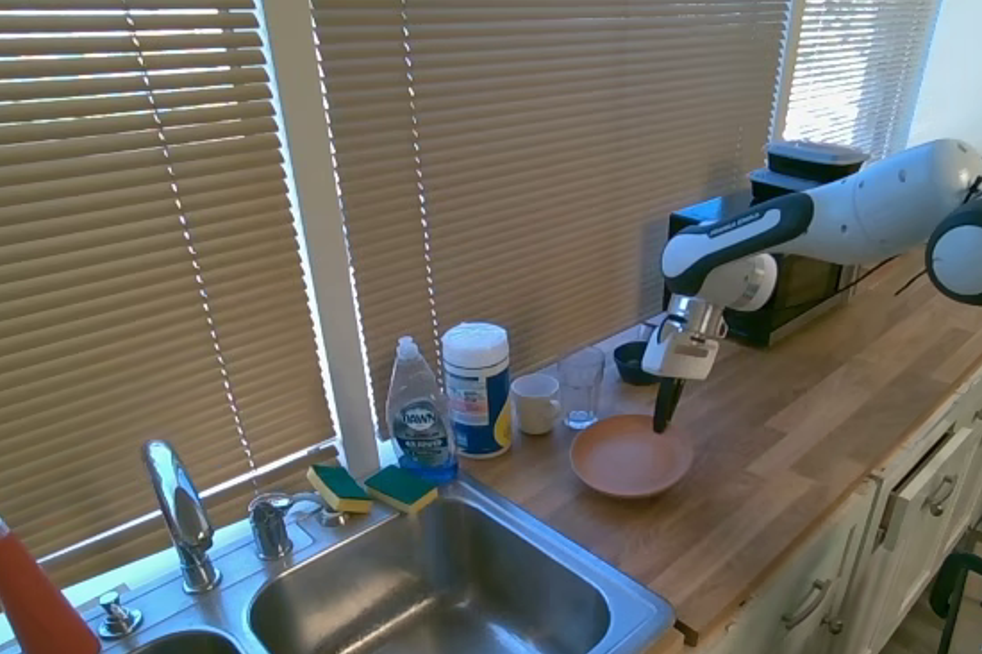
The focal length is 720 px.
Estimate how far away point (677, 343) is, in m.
1.12
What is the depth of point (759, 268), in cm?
102.0
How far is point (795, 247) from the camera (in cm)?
88.1
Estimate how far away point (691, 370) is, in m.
1.18
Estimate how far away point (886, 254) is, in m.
0.84
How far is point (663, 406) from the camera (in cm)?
117.5
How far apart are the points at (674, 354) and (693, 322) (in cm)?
6.0
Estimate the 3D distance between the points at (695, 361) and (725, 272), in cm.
21.4
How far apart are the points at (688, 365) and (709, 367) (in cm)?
8.5
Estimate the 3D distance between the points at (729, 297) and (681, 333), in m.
0.10
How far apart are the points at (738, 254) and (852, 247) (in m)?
0.14
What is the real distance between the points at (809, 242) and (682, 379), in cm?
36.4
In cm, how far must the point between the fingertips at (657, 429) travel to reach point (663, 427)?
1.4
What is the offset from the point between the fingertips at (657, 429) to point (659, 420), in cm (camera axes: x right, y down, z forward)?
0.1, -1.5, -1.3
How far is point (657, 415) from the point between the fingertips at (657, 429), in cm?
2.7
